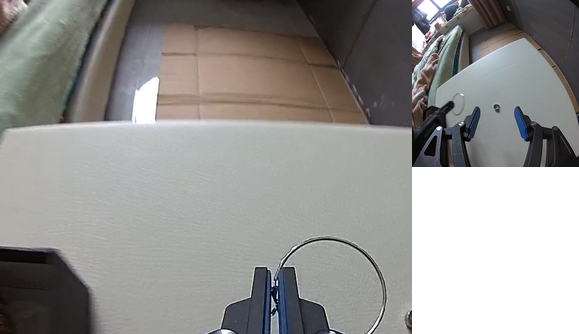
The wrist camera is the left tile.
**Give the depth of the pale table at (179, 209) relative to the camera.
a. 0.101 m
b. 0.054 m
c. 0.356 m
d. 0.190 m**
d.

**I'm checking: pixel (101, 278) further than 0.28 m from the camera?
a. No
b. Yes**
a.

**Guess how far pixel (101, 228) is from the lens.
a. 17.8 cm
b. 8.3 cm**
a.

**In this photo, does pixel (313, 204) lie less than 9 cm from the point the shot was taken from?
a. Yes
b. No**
b.

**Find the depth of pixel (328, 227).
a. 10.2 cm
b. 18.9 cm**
b.

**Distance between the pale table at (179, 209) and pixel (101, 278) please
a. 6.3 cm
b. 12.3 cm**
a.

